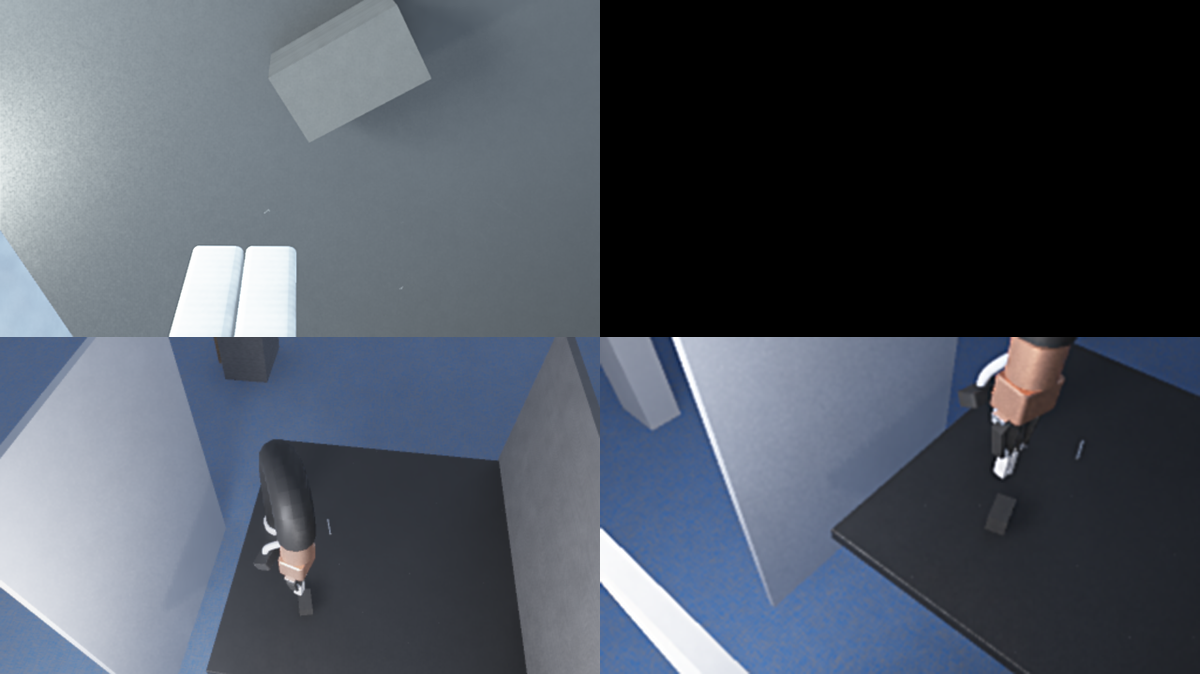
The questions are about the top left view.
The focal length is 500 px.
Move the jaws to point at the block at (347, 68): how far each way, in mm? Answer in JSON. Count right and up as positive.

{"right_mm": 31, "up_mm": 7}

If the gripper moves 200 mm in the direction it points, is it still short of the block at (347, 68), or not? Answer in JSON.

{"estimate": false}

